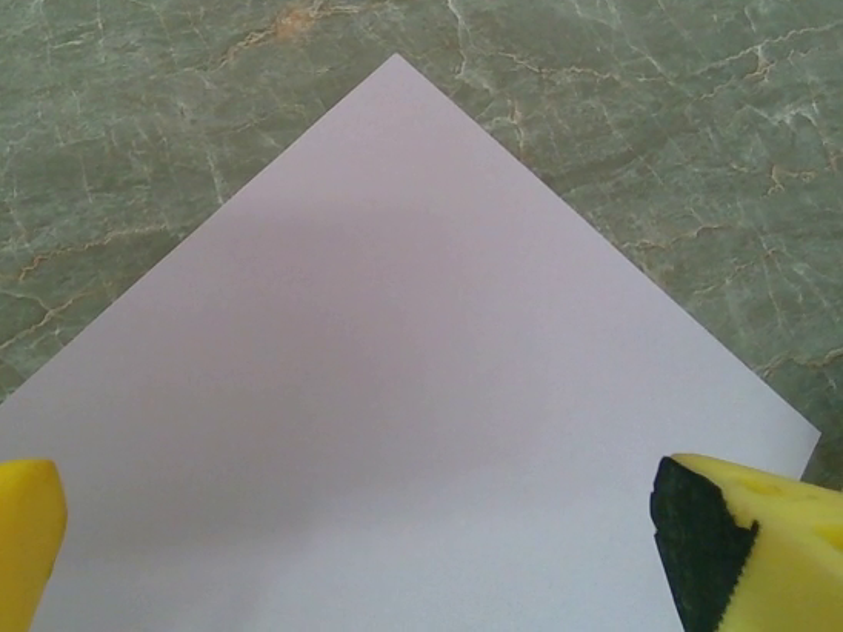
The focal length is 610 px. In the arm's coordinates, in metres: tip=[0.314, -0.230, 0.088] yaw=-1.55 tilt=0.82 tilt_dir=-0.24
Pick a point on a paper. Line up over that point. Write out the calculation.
Paper: pixel (389, 402)
Where the gripper would land: (282, 482)
Error right in the image: about 0.031 m
Error up in the image: about 0.022 m
Image right, in the arm's axes = (cos(yaw), sin(yaw)) = (cos(-1.55), sin(-1.55)) = (0.021, -1.000)
Image up, in the arm's axes = (-sin(yaw), cos(yaw)) = (1.000, 0.021)
Move = error right * image right + error up * image up = 0.031 * (0.021, -1.000) + 0.022 * (1.000, 0.021) = (0.023, -0.031) m
New position = tip + move = (0.314, -0.230) + (0.023, -0.031) = (0.337, -0.261) m
Distance to move = sqrt(0.023^2 + (-0.031)^2) = 0.039 m
Lined up to begin with (within 0.02 m)? 0.039 >= 0.02, so no
